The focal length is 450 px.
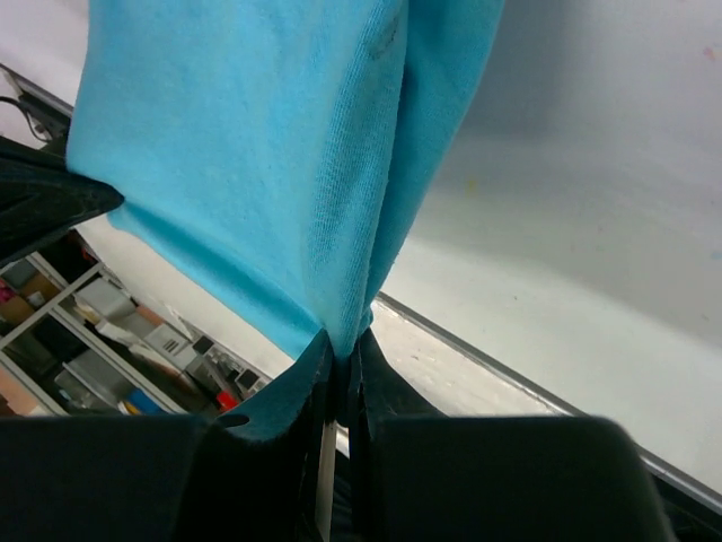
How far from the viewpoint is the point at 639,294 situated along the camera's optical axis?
17.6 centimetres

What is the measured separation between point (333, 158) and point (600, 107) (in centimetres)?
8.8

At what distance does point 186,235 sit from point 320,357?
0.402 ft

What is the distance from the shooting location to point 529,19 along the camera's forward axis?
0.129 metres

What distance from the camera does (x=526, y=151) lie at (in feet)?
0.528

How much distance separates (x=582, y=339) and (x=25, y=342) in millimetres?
3036

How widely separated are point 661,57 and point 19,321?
3.177 m

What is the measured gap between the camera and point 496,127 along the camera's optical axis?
161 millimetres

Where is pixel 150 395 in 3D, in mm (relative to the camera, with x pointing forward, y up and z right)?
(2174, -595, -1044)

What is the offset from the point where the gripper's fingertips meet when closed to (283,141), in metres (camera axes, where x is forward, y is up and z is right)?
(0.000, 0.064, -0.022)

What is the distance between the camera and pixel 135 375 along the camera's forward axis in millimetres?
2244

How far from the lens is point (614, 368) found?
21.7 centimetres

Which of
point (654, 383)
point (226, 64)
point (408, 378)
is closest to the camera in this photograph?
point (226, 64)

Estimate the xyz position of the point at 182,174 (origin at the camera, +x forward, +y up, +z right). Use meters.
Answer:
(0.188, 0.042, -0.077)

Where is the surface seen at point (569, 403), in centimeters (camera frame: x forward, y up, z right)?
(26.2, -7.6, 12.2)

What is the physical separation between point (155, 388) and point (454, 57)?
2.417 metres

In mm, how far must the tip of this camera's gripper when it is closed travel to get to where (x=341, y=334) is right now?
30

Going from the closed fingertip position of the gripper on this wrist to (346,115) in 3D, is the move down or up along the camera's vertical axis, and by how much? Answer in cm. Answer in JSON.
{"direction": "up", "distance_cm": 5.6}

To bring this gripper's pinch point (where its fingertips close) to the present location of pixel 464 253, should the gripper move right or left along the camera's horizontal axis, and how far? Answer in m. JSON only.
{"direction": "right", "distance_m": 0.055}

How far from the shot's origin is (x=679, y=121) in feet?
0.412

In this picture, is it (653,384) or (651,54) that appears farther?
(653,384)

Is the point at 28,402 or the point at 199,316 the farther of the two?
the point at 28,402

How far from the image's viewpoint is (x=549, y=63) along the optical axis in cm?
13.5

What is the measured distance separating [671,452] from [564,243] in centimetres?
14.9

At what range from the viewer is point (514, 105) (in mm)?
151

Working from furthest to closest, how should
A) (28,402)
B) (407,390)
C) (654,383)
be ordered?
(28,402)
(654,383)
(407,390)

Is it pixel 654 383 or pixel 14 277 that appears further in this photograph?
pixel 14 277
